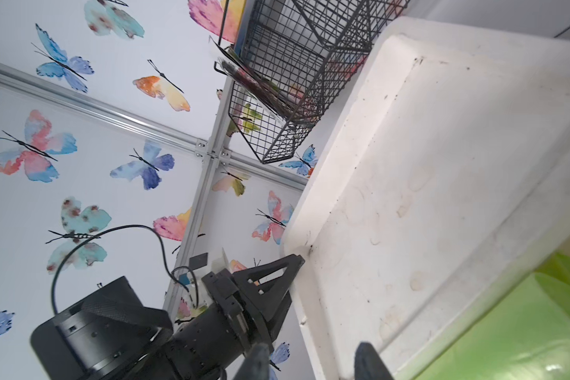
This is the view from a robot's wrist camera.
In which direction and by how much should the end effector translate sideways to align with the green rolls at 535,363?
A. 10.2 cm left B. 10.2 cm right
B
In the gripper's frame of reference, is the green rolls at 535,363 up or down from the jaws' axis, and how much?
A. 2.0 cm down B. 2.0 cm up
A
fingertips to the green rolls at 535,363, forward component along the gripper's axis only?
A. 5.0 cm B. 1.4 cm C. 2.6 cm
B
